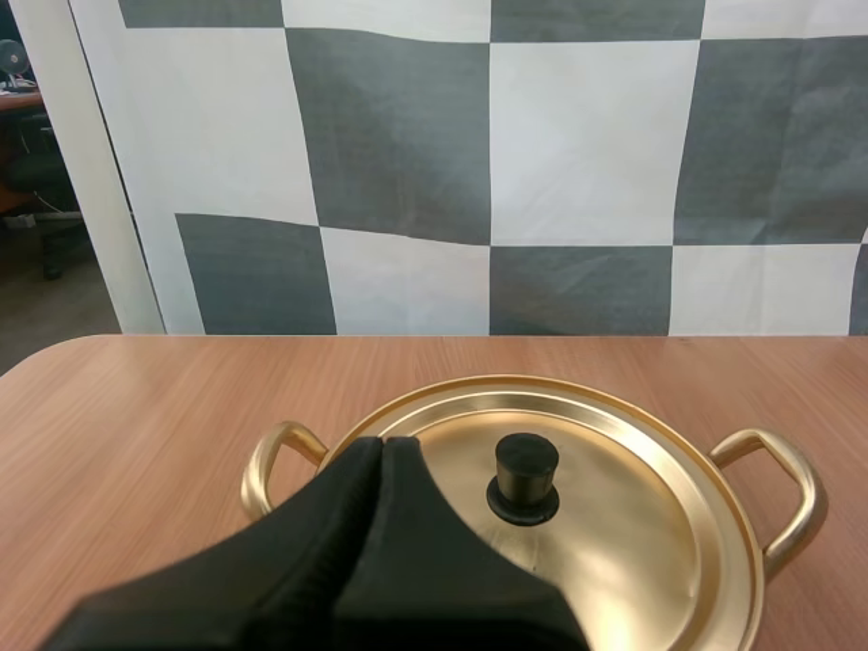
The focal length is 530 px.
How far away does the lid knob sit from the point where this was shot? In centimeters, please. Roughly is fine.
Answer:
19cm.
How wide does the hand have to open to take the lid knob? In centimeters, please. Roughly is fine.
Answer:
2cm.
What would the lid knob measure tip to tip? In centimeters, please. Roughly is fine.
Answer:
3cm.
